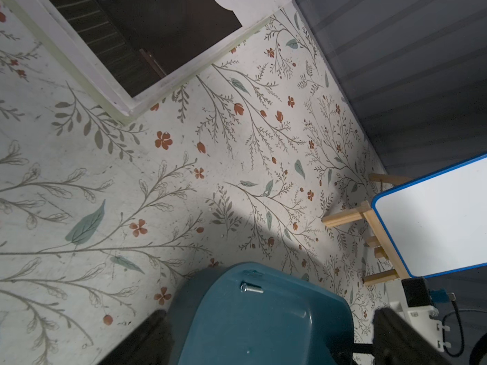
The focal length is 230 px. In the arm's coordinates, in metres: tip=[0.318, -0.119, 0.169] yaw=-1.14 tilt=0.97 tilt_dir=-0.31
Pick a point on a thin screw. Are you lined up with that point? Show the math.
Thin screw: at (246, 287)
Going straight down, the gripper lands at: (146, 275)
Gap right in the picture: about 0.103 m
Gap up in the picture: about -0.022 m
Picture right, in the arm's axes = (cos(yaw), sin(yaw)) = (cos(-1.14), sin(-1.14)) = (0.418, -0.909)
Picture up, in the arm's axes = (-sin(yaw), cos(yaw)) = (0.909, 0.418)
Move = gap right * picture right + gap up * picture up = 0.103 * (0.418, -0.909) + (-0.022) * (0.909, 0.418) = (0.023, -0.103) m
Target = tip + move = (0.318, -0.119) + (0.023, -0.103) = (0.341, -0.222) m
Length of the move = sqrt(0.023^2 + (-0.103)^2) = 0.106 m
Lined up (within 0.02 m)? 0.106 >= 0.02, so no
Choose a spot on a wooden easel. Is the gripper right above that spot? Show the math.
Wooden easel: at (379, 242)
Going straight down, the gripper lands at: (146, 275)
Gap right in the picture: about 0.329 m
Gap up in the picture: about 0.019 m
Picture right, in the arm's axes = (cos(yaw), sin(yaw)) = (cos(-1.14), sin(-1.14)) = (0.418, -0.909)
Picture up, in the arm's axes = (-sin(yaw), cos(yaw)) = (0.909, 0.418)
Move = gap right * picture right + gap up * picture up = 0.329 * (0.418, -0.909) + 0.019 * (0.909, 0.418) = (0.155, -0.291) m
Target = tip + move = (0.318, -0.119) + (0.155, -0.291) = (0.473, -0.410) m
Length of the move = sqrt(0.155^2 + (-0.291)^2) = 0.330 m
Lined up (within 0.02 m)? 0.330 >= 0.02, so no
